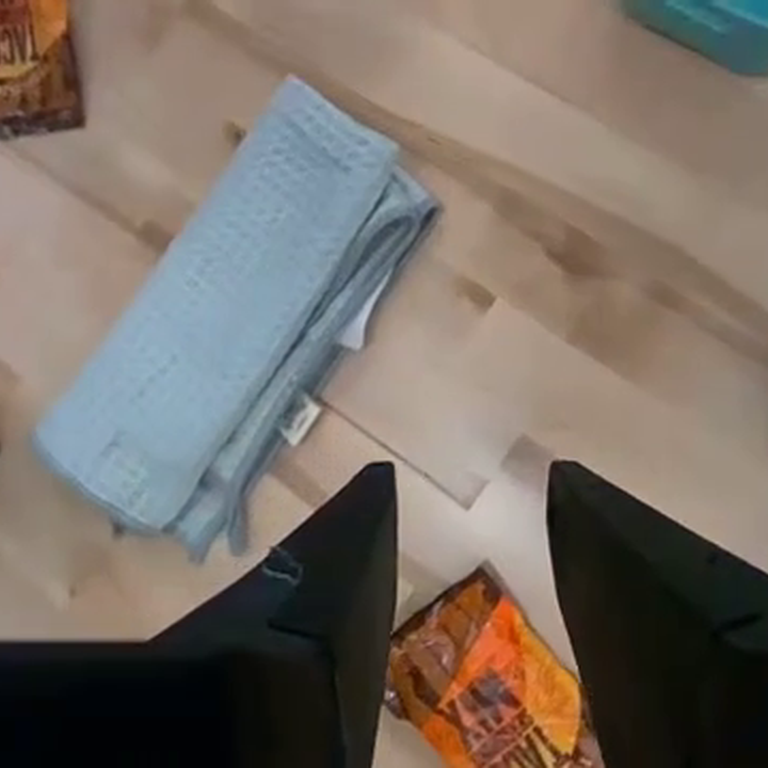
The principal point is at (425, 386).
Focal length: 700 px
Output the position of the orange-red packet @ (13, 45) minus the position of the fingertips, along camera axes x right, y down, z forward, in mm. (-230, -199, 262)
